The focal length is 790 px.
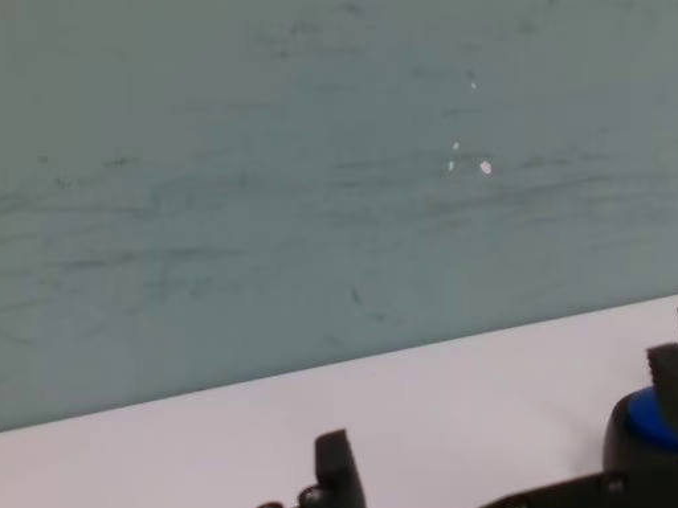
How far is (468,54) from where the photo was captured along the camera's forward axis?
1.795 ft

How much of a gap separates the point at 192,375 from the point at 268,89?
0.654ft

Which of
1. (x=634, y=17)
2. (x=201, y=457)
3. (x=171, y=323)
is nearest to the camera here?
(x=201, y=457)

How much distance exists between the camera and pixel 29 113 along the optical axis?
0.480 meters

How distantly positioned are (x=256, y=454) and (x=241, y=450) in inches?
0.45

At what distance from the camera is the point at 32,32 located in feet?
1.542

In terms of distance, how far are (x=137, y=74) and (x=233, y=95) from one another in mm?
61

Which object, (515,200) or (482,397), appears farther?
(515,200)

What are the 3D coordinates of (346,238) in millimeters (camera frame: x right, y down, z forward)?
(5, -11, 552)

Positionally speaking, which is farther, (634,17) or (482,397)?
(634,17)

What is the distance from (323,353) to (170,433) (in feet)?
0.424

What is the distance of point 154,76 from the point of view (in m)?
0.494

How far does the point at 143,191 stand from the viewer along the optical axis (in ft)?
1.665

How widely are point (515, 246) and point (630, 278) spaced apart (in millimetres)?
104

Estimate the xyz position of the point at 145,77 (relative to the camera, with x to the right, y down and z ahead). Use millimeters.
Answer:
(-120, -109, 493)

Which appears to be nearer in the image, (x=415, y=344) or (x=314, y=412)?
(x=314, y=412)

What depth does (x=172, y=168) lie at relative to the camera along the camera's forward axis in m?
0.510

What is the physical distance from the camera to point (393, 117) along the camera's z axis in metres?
0.542

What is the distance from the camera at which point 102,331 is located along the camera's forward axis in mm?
520

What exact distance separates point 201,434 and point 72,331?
11.4cm

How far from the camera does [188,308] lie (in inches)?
20.96

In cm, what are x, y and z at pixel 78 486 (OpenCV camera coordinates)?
(-14.3, 12.7, 43.5)

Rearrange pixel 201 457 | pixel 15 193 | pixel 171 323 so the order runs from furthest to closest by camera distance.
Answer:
pixel 171 323
pixel 15 193
pixel 201 457
